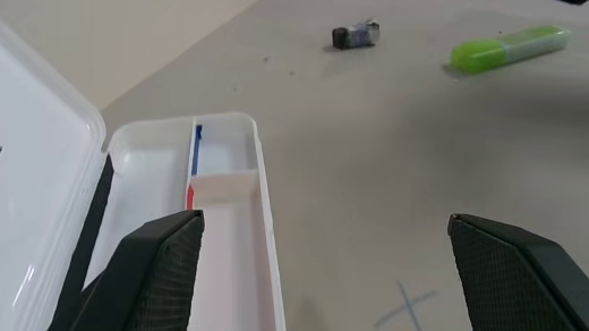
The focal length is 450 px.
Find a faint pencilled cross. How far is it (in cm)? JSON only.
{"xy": [409, 308], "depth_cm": 18.2}
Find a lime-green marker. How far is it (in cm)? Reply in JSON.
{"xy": [509, 47], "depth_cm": 35.0}
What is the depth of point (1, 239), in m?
0.160
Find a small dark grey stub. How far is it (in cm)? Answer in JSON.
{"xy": [356, 35], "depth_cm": 37.1}
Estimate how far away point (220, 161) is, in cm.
24.6
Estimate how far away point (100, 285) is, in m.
0.067
